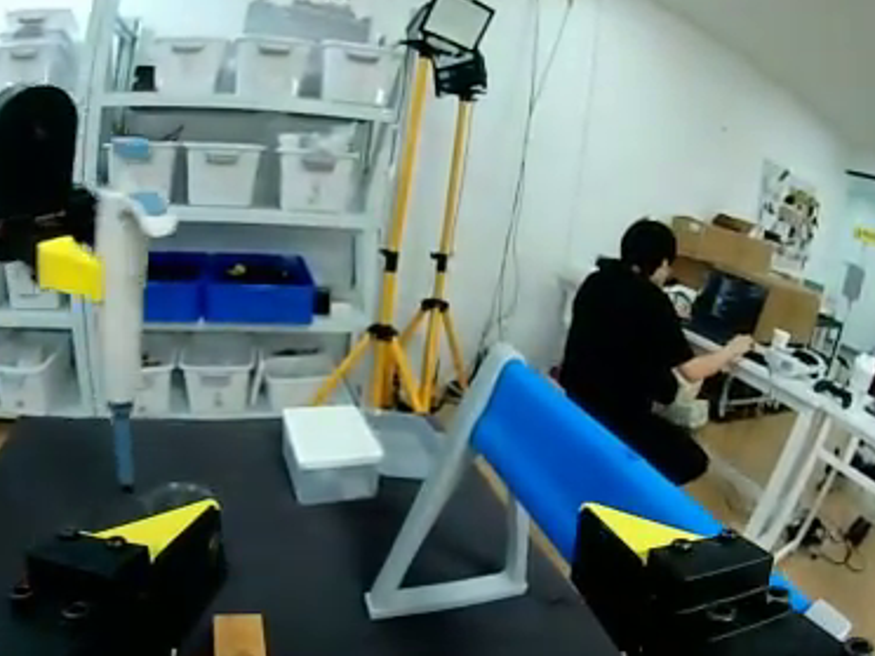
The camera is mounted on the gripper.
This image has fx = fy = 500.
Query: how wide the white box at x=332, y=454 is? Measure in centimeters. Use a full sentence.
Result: From the image, the width of the white box at x=332, y=454 is estimated at 11.4 centimetres.
